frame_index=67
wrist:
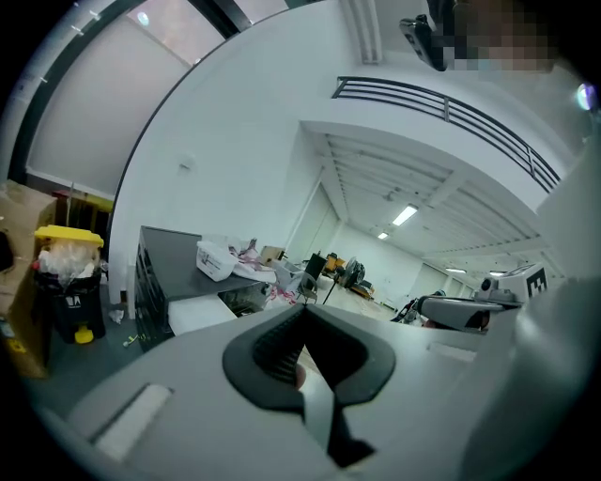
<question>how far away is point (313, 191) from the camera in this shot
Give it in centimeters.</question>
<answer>251 centimeters</answer>
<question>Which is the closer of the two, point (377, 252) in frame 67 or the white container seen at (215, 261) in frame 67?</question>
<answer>The white container seen at (215, 261) in frame 67</answer>
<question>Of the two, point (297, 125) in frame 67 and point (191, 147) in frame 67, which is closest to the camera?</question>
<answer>Point (191, 147) in frame 67</answer>
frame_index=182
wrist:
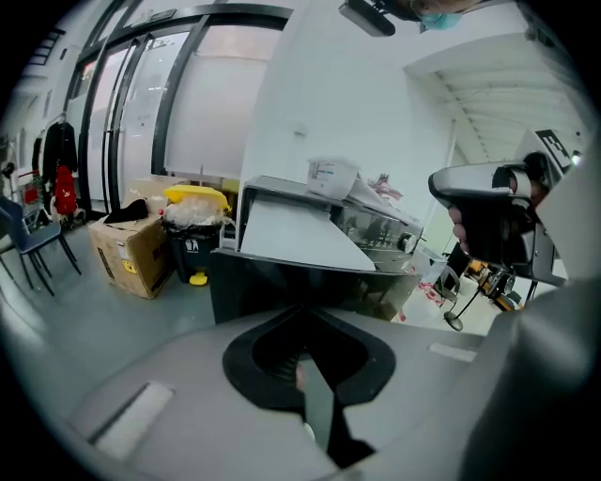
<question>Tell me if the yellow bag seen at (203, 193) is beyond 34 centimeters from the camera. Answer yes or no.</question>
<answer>Yes</answer>
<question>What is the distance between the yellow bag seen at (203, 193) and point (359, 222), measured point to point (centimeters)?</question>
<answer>80 centimeters</answer>
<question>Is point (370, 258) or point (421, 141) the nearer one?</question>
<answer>Point (370, 258)</answer>
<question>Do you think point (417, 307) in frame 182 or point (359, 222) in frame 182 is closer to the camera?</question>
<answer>Point (359, 222) in frame 182</answer>
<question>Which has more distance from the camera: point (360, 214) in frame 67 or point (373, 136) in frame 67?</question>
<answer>Point (360, 214) in frame 67</answer>
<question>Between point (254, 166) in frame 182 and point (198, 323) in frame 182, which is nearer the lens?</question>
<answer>Point (198, 323) in frame 182</answer>
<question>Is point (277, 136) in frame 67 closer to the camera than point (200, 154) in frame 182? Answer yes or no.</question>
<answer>No</answer>
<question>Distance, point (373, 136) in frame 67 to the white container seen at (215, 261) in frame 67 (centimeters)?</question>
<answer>173 centimeters</answer>
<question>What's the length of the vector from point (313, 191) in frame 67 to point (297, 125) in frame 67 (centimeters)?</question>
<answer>121 centimeters</answer>
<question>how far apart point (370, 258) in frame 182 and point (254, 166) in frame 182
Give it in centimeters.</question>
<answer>97 centimeters</answer>
